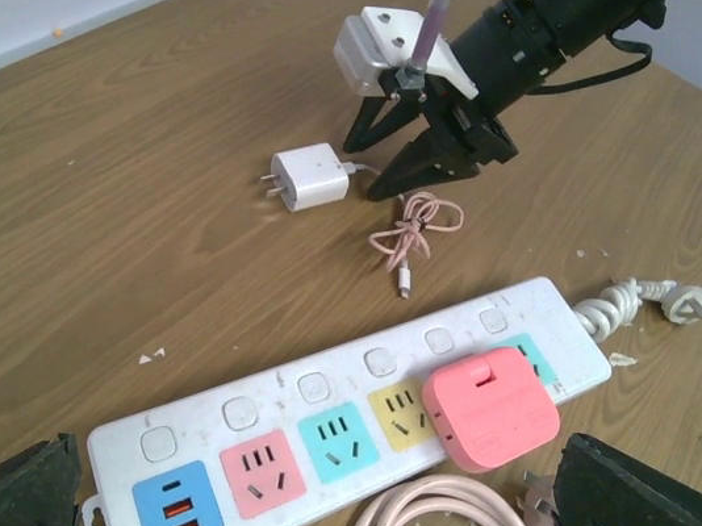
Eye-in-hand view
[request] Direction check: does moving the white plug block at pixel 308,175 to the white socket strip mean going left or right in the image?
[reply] left
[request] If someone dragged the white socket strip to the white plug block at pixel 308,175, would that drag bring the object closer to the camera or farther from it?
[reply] farther
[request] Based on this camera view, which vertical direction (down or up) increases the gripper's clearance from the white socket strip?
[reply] up
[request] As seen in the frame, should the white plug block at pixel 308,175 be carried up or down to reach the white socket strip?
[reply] down
